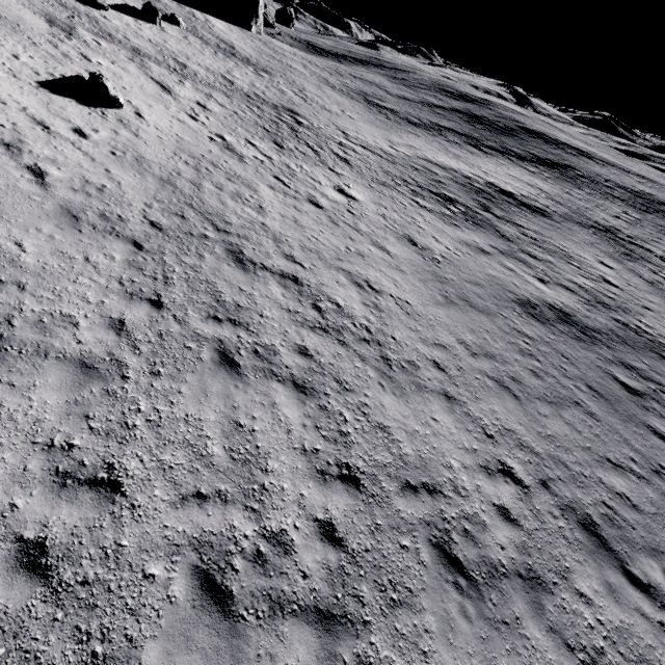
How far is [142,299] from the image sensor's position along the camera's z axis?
771cm

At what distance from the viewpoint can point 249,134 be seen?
1866 centimetres

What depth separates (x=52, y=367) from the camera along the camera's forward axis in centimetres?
591

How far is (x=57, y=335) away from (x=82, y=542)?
12.5ft

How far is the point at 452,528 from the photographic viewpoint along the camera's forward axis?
260 inches

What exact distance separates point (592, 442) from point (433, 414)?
5333 mm

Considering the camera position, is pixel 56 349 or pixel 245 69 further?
pixel 245 69

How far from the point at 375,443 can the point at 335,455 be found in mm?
1055

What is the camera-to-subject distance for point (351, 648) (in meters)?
4.85

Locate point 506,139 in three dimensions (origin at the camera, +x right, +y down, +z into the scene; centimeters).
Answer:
(2459, -2723, 4697)

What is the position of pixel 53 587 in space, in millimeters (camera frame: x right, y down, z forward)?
(-3504, 3204, 4176)

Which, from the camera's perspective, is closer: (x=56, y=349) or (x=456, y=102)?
(x=56, y=349)

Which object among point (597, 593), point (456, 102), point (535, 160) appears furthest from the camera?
point (456, 102)

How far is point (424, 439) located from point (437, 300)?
650 cm

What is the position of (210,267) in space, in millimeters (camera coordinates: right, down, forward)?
(-3448, -1834, 9391)

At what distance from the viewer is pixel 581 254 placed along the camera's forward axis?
73.8ft

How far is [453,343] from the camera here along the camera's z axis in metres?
11.2

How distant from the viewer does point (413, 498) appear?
6770mm

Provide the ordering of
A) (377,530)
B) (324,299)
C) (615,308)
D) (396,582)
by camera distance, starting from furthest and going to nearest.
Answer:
(615,308) > (324,299) > (377,530) > (396,582)

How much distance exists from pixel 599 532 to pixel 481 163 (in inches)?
1430

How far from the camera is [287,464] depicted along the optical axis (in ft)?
20.9

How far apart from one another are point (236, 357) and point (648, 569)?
10.4 metres

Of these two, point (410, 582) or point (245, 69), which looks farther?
point (245, 69)
